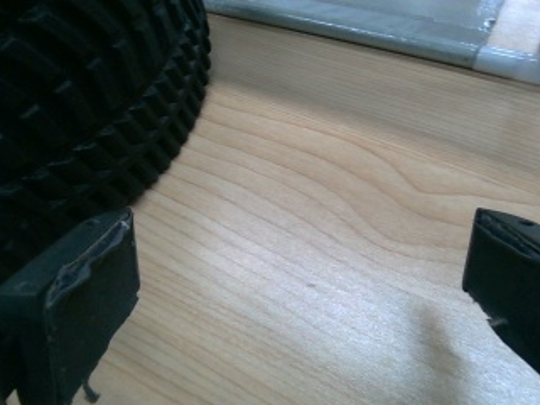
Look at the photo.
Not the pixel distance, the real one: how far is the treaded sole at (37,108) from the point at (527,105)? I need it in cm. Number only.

19.0

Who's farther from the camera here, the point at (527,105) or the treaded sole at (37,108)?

point at (527,105)

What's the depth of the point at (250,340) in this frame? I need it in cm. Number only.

12.0

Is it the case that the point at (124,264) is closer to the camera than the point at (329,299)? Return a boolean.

True

